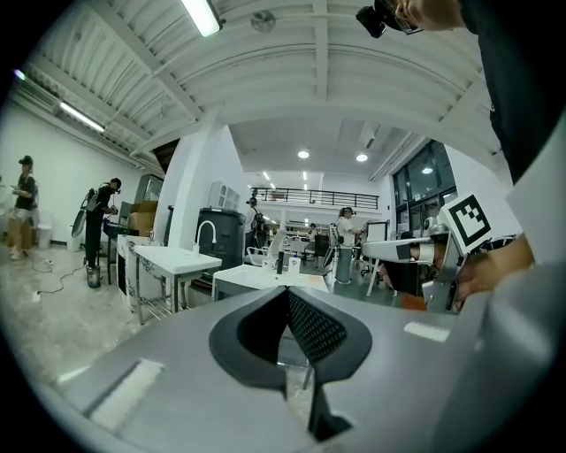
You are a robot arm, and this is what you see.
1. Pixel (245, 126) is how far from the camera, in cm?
498.4
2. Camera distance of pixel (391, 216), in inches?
207.1
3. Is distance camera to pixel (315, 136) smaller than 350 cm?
No
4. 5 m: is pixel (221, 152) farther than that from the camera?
No
